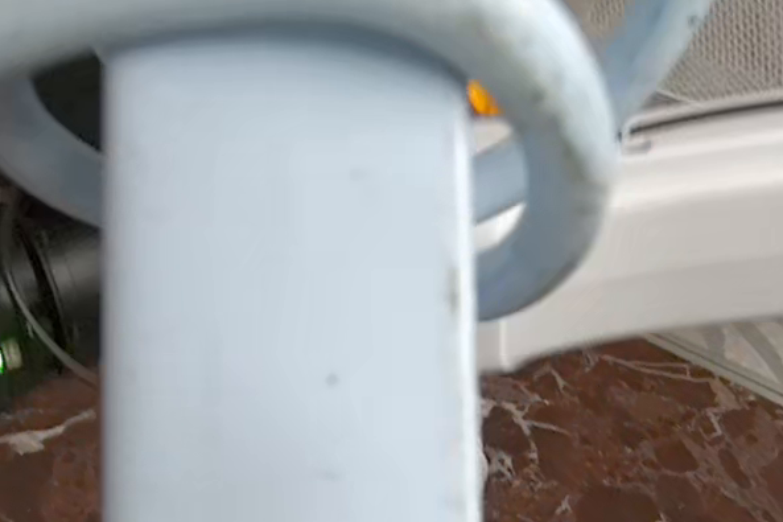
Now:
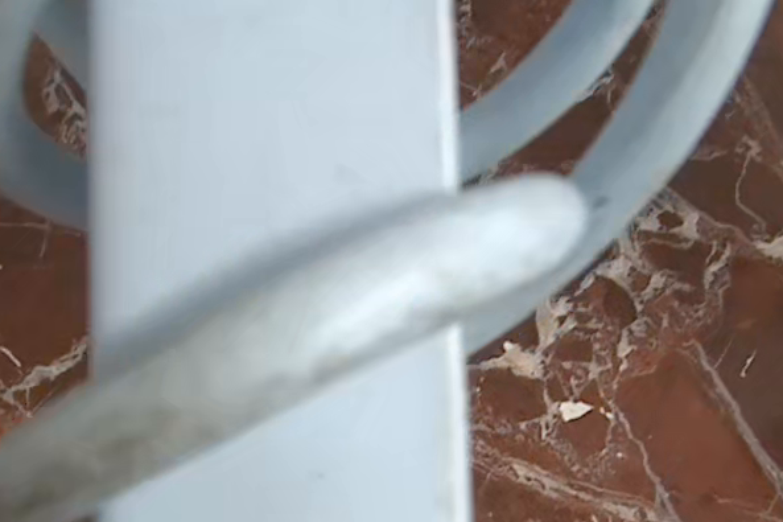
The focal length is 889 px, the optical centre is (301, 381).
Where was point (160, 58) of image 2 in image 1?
moved
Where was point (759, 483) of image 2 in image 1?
out of view
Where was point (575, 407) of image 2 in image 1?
out of view
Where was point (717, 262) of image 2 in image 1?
out of view
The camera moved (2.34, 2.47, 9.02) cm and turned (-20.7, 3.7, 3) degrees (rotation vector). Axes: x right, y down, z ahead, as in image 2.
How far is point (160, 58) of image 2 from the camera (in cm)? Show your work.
Same point in image 1: it moved, so can't triangulate
Depth by eye ≈ 6.4 cm
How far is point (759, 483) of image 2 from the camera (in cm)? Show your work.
Same point in image 1: out of view, so can't triangulate
Depth by eye ≈ 42.6 cm
